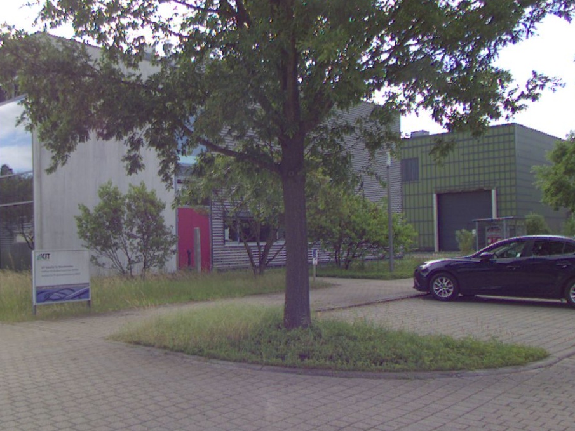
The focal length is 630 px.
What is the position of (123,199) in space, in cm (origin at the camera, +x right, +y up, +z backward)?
(-471, 45, -1769)

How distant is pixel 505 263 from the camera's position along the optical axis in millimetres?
14746

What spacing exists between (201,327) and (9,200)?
61.8 ft

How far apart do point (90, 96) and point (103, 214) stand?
402 inches

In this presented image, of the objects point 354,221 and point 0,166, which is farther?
point 354,221

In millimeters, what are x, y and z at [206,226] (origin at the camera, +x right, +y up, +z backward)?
(-3262, -427, -25122)

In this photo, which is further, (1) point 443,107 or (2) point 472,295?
(2) point 472,295

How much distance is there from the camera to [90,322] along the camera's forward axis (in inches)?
398

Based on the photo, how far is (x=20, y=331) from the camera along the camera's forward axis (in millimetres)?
9186

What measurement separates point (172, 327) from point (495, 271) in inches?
337

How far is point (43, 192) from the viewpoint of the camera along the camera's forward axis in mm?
18887

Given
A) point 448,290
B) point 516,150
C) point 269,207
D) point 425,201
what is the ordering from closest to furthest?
point 269,207
point 448,290
point 516,150
point 425,201

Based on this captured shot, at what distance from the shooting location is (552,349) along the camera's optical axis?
27.7ft

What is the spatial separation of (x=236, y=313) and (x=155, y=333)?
1.34 metres

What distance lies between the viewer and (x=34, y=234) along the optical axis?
1894 centimetres

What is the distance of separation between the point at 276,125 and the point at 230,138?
0.67m

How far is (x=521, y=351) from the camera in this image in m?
8.12

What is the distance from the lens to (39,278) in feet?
36.1

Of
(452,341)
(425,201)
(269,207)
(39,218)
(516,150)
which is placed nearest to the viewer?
(452,341)

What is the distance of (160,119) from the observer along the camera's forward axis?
8.03m

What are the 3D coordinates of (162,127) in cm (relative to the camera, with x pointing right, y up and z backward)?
(-196, 134, -982)

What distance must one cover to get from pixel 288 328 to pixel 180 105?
332cm

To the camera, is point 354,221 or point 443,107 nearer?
point 443,107
